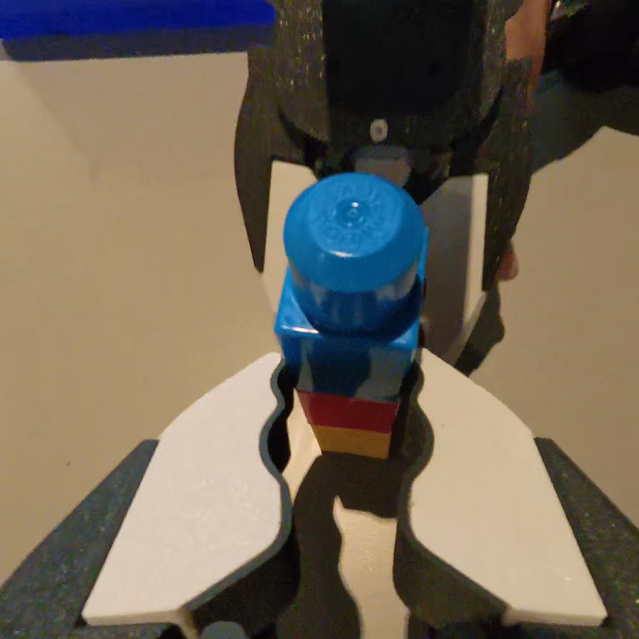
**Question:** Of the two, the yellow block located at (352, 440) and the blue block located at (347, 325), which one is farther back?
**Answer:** yellow block

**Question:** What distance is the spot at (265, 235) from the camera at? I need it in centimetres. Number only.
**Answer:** 17.8

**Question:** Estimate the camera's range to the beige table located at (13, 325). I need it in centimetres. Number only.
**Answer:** 24.9

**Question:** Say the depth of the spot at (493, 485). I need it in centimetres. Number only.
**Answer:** 7.8

